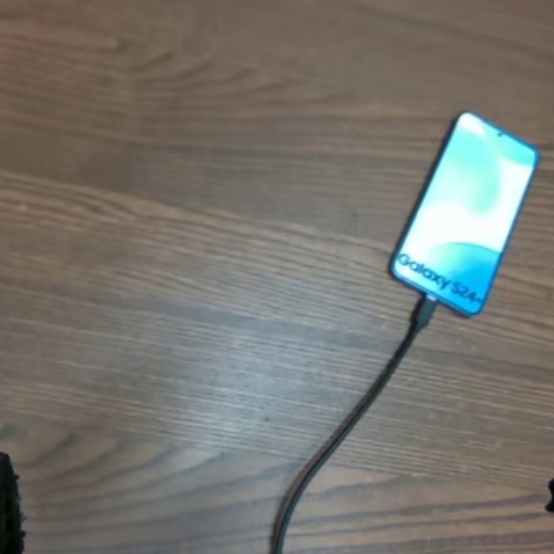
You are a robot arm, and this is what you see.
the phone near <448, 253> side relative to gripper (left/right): right
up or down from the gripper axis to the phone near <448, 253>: down
